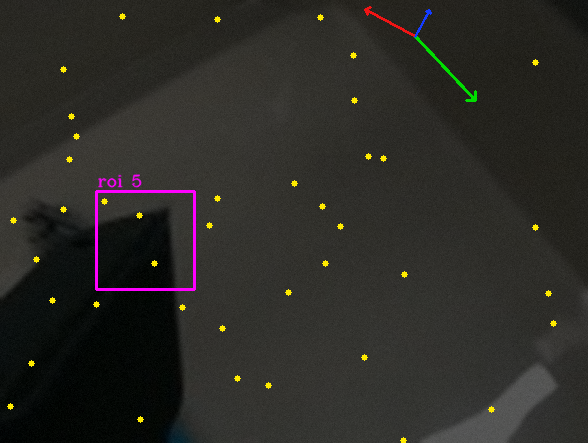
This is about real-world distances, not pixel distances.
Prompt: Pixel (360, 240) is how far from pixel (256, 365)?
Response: Just about 1.6 inches.

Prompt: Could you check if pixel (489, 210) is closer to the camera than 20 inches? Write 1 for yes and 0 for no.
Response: 1

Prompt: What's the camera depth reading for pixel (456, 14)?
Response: I'd estimate 7.7 inches.

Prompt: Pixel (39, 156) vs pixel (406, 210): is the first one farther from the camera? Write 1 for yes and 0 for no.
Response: 1

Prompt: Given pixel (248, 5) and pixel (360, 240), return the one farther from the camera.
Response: The farther one is pixel (248, 5).

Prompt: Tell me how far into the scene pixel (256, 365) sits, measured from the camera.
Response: It's 8.7 inches away.

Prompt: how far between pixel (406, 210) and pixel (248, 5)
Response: 3.2 inches or so.

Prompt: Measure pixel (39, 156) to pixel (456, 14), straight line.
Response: I'd say 5.1 inches.

